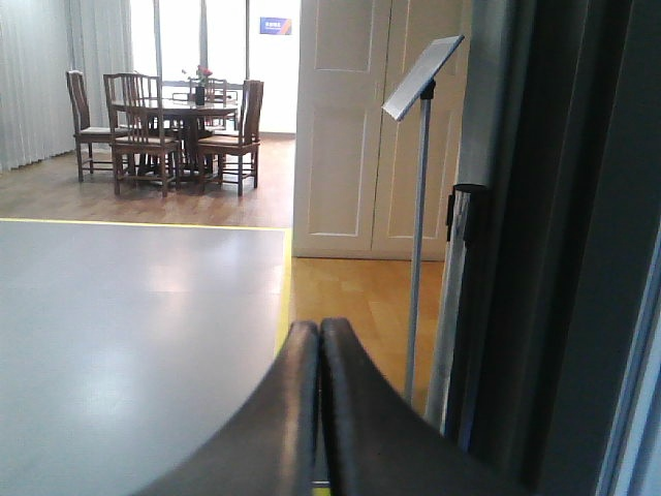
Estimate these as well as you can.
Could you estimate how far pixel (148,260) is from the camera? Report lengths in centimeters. The depth is 277.4 centimeters.
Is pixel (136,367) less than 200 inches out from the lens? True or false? true
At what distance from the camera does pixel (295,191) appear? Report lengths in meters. Around 2.759 meters.
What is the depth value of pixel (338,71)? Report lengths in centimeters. About 254.7 centimeters from the camera.
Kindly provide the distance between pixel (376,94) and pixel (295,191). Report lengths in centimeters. ~65.5 centimeters
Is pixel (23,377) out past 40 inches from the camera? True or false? true
